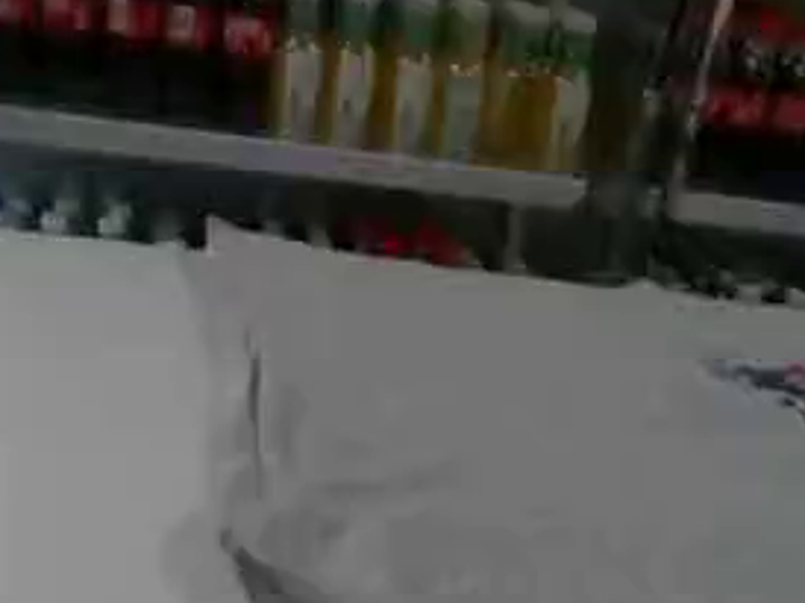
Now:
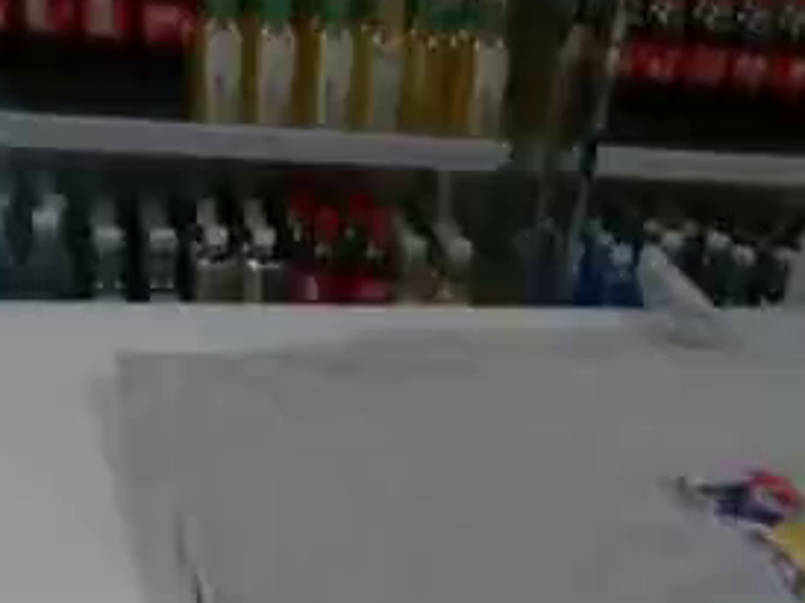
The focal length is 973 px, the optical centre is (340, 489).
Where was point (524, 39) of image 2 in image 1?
[606, 78]
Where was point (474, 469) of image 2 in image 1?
[558, 416]
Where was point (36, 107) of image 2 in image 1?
[112, 111]
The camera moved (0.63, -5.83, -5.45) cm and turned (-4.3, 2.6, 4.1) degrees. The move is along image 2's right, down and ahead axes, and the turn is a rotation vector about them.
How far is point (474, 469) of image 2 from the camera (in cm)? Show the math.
Same point in image 1: (558, 416)
Lens distortion: small
Without the rotation = (558, 416) rotated by (4.3, -2.6, -4.1) degrees = (505, 329)
Shift in y = 329 - 469 = -140 px
Pixels from centre = 329 - 489 = -160 px
Depth = (focal length * move down - pixels from centre * move ahead) / shift = (973 * (-5.83) - (-160) * (-5.45)) / (-140) = (-5672.59 - 872) / (-140) = -6544.59 / (-140) = 46.7 cm
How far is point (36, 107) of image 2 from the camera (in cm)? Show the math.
Same point in image 1: (112, 111)
Lens distortion: small
Without the rotation = (112, 111) rotated by (4.3, -2.6, -4.1) degrees = (26, 39)
Shift in y = 39 - 107 = -68 px
Pixels from centre = 39 - 489 = -450 px
Depth = (focal length * move down - pixels from centre * move ahead) / shift = (973 * (-5.83) - (-450) * (-5.45)) / (-68) = (-5672.59 - 2452.5) / (-68) = -8125.09 / (-68) = 119.5 cm
